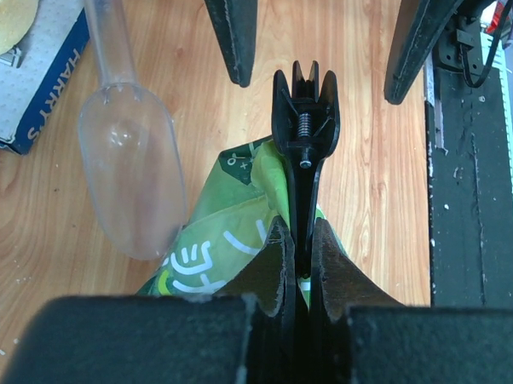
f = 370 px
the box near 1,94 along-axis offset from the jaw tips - 11 cm.
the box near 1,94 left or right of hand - Left.
